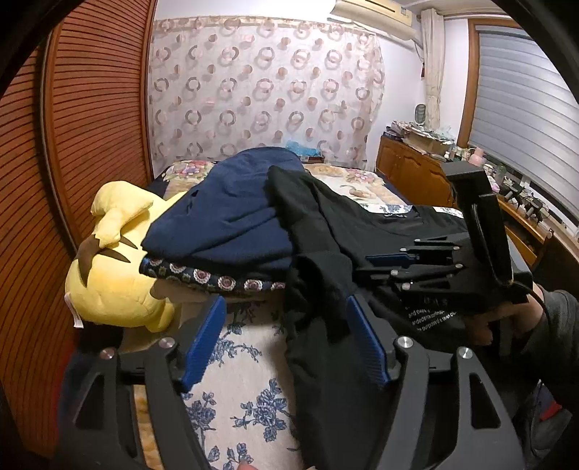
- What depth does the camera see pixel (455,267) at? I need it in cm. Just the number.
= 14
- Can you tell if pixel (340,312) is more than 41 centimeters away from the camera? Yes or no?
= No.
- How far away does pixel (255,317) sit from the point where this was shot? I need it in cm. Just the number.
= 21
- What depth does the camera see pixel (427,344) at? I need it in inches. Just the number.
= 7
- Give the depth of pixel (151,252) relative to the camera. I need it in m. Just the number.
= 0.17
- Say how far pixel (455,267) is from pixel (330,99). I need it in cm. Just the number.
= 214
